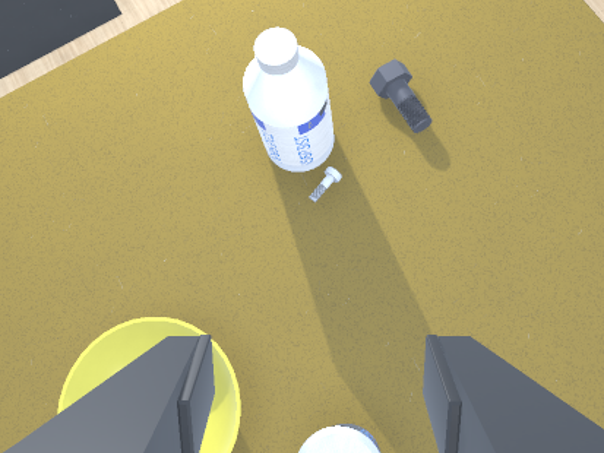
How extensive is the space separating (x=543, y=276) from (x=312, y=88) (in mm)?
244

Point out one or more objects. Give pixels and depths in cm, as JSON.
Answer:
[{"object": "bottle", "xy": [290, 101], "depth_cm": 44.9}, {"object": "bolt", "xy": [326, 183], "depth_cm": 54.1}]

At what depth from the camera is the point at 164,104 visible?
0.593 meters

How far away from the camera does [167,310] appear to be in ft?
1.753

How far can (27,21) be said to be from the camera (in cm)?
155.5

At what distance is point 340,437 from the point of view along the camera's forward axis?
363mm

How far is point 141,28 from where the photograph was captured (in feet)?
2.038

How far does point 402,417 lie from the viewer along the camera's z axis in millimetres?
490

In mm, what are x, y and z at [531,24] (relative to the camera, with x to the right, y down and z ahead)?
(213, -188, 577)

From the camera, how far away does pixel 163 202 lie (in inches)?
22.20

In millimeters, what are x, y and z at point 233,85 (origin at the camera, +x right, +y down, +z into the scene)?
(-66, -135, 591)

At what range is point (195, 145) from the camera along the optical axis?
577 mm
